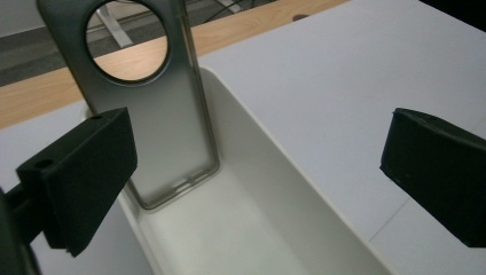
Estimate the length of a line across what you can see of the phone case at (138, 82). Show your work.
Physical size ≈ 8.1 cm
Edge pixels: (90, 108), (195, 53)
Size in the image = sqrt((195 - 90)^2 + (108 - 53)^2) = 119 px
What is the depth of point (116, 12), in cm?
142.0
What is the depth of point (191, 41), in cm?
17.9
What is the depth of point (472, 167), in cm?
6.1
